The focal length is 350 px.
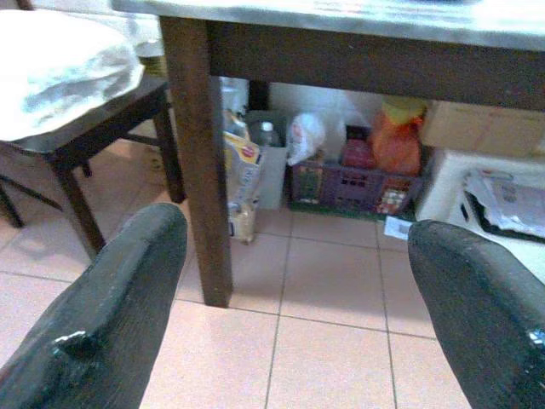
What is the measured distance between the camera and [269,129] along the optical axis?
3.405 feet

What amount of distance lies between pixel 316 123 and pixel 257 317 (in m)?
0.59

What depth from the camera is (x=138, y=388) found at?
71 mm

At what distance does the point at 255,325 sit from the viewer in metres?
0.89

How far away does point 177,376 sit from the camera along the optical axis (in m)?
0.79

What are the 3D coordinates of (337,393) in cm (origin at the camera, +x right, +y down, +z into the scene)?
(13.9, 43.2, 78.6)

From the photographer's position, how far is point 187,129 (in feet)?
1.79

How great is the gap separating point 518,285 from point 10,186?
111.3cm

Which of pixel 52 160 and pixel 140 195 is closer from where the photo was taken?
pixel 52 160

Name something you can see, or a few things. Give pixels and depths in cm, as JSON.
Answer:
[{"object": "purple crate", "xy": [349, 183], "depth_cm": 113.3}, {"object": "dark leg", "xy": [197, 153], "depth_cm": 57.4}]

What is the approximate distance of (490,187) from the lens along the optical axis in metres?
0.93

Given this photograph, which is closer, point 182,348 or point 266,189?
point 182,348

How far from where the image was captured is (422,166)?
111.9cm

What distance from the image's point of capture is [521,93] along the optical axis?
0.44 metres

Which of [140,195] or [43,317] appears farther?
[140,195]

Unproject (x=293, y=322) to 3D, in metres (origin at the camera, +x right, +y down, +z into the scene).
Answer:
(0.044, 0.311, 0.904)

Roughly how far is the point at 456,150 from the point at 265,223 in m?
0.62

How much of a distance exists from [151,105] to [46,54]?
250mm
